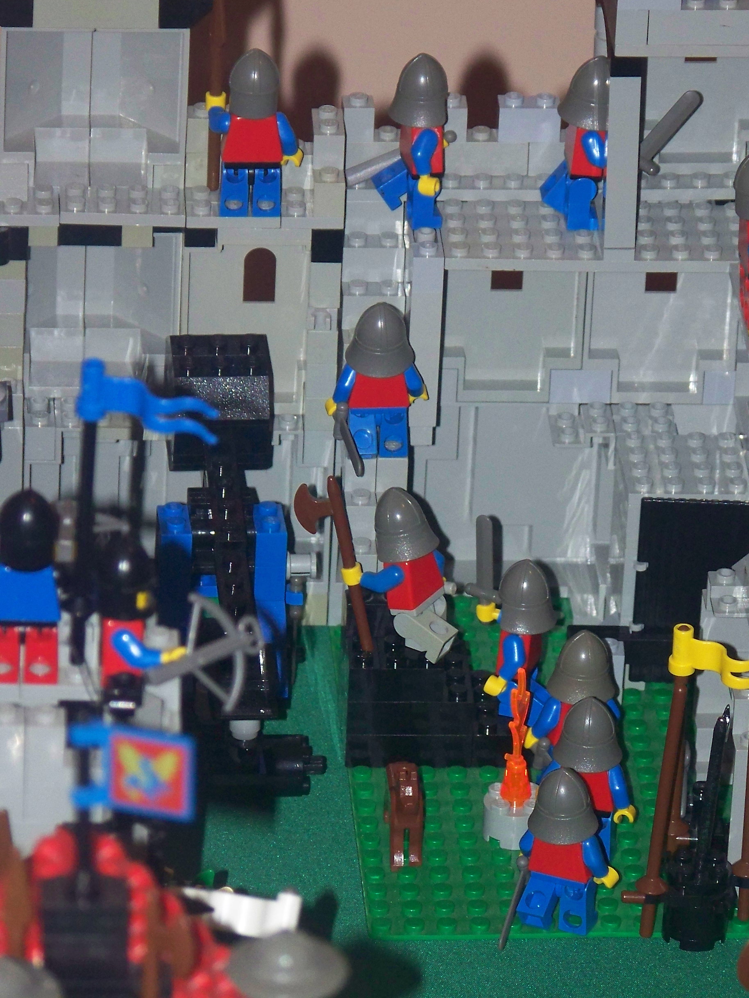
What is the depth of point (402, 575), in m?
1.893
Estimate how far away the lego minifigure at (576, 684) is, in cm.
190.1
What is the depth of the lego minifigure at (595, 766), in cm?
187.5
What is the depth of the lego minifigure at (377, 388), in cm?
190.8
